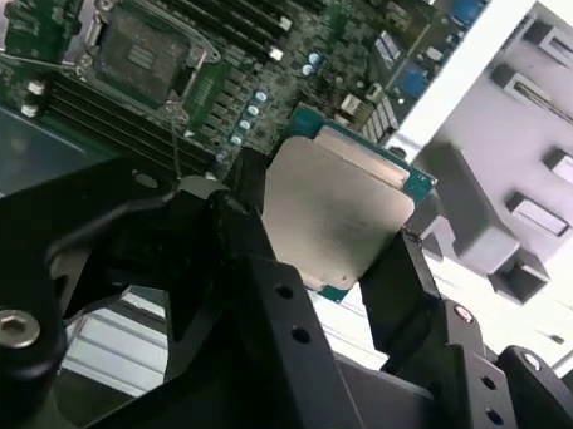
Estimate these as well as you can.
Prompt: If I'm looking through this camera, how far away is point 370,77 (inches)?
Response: 15 inches

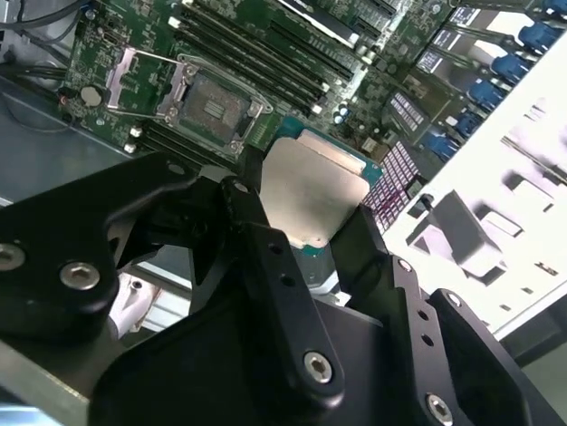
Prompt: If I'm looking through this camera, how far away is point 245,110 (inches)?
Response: 14 inches

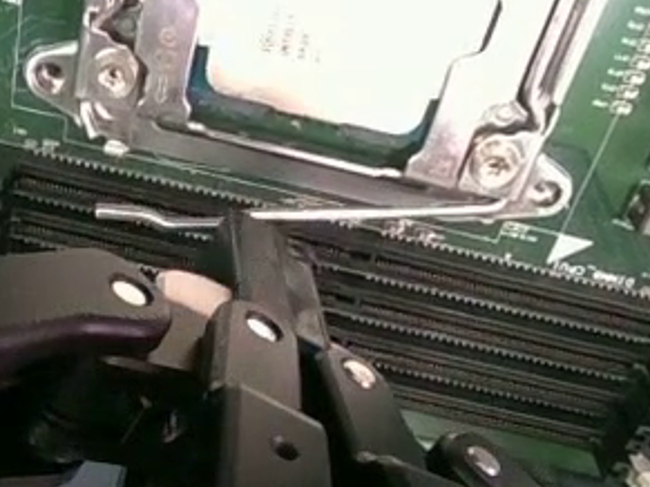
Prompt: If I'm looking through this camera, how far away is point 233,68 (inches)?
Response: 6 inches

